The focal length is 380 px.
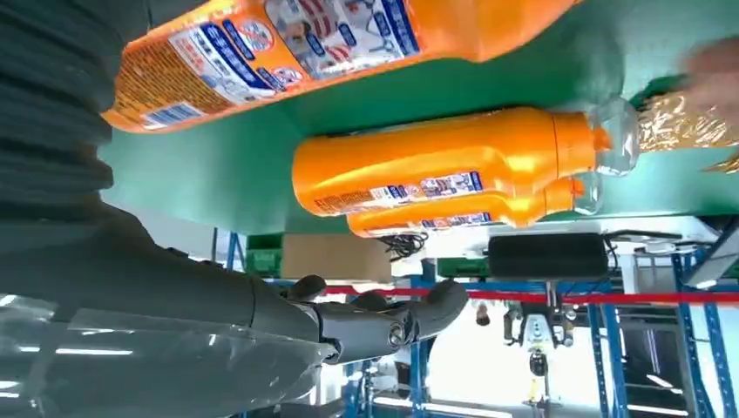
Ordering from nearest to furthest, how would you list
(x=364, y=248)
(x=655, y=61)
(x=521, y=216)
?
(x=655, y=61), (x=521, y=216), (x=364, y=248)

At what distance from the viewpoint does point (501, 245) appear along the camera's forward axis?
85.7 centimetres

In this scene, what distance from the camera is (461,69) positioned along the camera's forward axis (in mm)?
263

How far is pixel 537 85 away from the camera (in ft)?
0.92

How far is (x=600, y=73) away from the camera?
26.5 cm

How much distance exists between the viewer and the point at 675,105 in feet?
0.97

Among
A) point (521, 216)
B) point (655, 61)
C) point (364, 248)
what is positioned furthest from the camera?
point (364, 248)

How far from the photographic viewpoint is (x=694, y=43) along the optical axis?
23.2 centimetres

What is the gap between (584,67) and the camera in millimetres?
258

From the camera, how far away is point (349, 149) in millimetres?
330

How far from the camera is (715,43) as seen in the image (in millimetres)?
232

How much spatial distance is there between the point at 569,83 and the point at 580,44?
0.144ft

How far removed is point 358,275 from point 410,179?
1.708 feet

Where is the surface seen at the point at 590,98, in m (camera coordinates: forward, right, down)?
(0.296, 0.175, -0.090)

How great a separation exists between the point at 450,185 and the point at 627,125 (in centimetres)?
14.2

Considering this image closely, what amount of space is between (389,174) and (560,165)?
5.34 inches

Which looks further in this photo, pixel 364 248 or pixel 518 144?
pixel 364 248

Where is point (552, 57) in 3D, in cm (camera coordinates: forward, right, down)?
(24.8, 12.0, -10.3)

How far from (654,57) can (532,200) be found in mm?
178

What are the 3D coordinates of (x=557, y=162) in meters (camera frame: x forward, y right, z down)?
(0.291, 0.145, -0.038)

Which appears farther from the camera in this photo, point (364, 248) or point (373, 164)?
point (364, 248)

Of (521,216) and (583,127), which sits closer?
(583,127)

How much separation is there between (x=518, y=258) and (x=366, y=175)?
0.62 metres
